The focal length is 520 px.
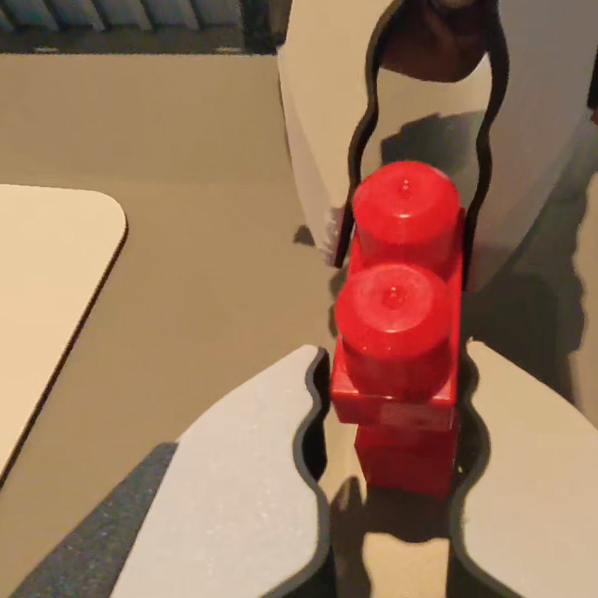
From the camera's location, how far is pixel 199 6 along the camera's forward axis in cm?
38.6

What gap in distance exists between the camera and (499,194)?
137mm

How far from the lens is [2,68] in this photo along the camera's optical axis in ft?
1.323

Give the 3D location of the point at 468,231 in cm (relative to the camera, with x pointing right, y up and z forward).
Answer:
(4.8, 1.7, 14.1)

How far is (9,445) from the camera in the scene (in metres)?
0.220

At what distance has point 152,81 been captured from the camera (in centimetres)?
36.7

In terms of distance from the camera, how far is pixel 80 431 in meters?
0.221

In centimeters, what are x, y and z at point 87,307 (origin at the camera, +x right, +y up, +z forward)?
(-9.1, -0.8, 25.9)

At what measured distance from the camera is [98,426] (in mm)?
221

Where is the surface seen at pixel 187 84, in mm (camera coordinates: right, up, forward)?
(-59, 121, 358)

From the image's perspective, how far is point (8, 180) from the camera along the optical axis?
331mm

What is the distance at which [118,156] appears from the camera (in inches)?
12.91
